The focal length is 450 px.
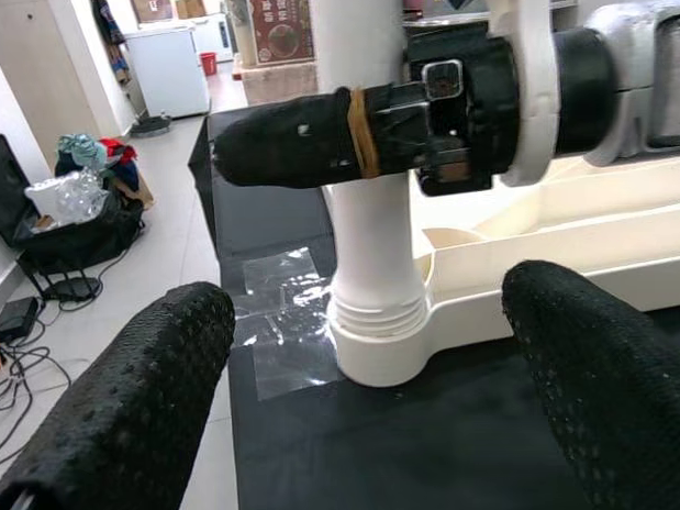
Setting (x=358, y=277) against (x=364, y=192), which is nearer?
(x=364, y=192)

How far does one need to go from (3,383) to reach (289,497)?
148.1 cm

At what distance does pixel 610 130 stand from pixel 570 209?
0.728 ft

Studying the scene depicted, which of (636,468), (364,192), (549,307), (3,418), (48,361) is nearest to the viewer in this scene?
(636,468)

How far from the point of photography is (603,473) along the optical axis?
68 millimetres

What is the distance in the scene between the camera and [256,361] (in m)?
0.265

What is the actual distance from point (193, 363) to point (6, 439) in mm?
1388

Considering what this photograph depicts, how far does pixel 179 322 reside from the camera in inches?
3.06

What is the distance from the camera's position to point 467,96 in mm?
150

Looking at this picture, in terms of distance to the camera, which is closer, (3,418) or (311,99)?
(311,99)

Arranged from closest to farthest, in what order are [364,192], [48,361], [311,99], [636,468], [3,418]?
[636,468], [311,99], [364,192], [3,418], [48,361]

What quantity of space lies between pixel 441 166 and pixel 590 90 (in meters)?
0.056

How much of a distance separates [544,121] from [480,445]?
14.3 centimetres

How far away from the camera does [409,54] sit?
0.556ft

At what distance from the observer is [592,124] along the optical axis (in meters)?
0.157

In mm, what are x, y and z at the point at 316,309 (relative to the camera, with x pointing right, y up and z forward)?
(-15, -37, 303)

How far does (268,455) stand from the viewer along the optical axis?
20.9cm

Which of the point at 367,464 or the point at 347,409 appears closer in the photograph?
the point at 367,464

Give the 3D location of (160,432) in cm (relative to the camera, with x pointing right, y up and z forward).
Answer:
(-2.6, -2.6, 6.6)

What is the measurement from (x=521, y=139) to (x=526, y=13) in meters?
0.039

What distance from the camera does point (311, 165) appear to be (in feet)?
0.509

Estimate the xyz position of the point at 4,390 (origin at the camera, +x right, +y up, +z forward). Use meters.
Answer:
(-0.946, -0.384, 1.268)

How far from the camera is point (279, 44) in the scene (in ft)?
4.447
